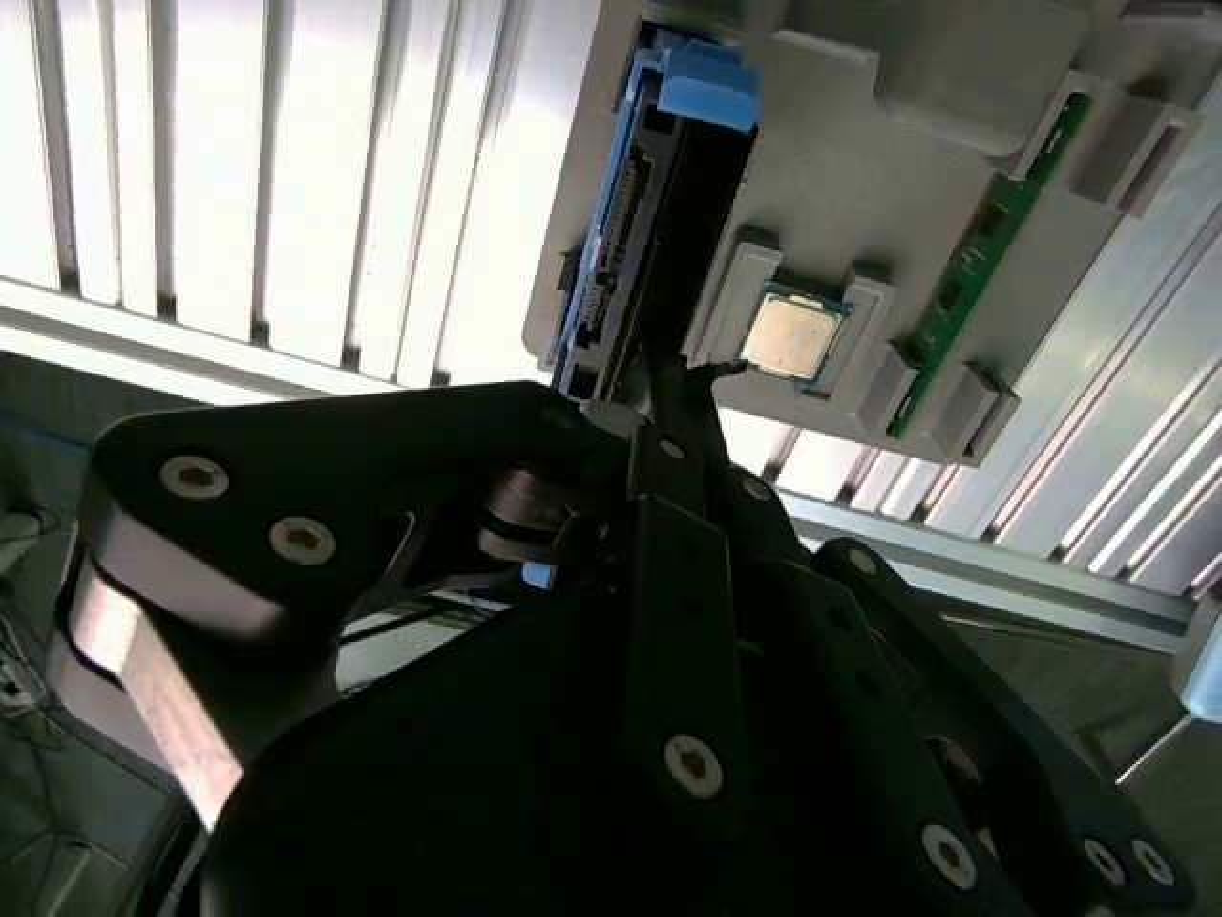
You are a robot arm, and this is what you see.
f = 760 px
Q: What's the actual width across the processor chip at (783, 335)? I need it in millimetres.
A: 33
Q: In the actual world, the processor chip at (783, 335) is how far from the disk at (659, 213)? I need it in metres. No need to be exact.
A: 0.17
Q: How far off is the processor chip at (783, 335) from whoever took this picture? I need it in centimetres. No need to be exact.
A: 30
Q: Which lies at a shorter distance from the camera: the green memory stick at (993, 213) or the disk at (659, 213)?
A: disk
